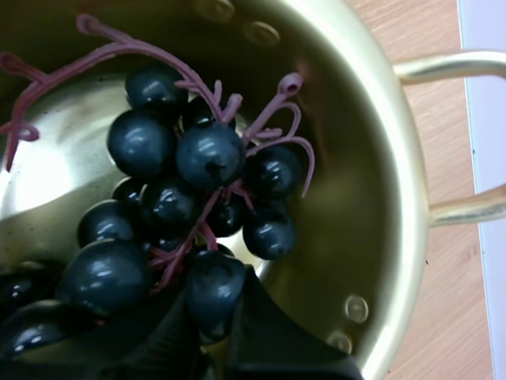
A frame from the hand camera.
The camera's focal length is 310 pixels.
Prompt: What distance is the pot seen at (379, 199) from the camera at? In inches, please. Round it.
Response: 4 inches

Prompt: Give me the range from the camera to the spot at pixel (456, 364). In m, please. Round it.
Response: 0.25 meters

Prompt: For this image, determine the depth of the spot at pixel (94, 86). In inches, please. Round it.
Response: 5 inches

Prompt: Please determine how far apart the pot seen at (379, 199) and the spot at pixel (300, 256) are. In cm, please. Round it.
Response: 6 centimeters

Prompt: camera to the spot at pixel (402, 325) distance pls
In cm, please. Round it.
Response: 10 centimeters

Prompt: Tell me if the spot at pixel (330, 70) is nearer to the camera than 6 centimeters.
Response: no

